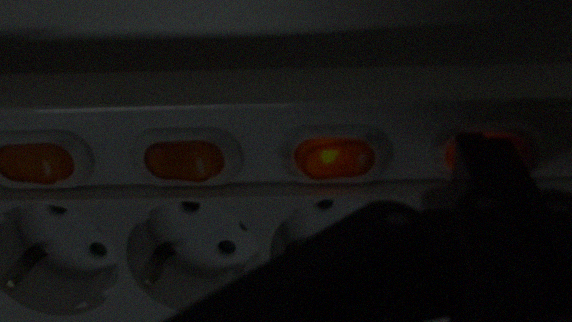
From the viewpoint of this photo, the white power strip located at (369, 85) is seven inches away.
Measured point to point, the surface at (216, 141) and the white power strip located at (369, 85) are two inches apart.
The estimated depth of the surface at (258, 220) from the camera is seven inches.
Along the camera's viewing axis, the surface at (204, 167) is seven inches out.
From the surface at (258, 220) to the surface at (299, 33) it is two inches.
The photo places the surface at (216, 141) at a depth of seven inches.
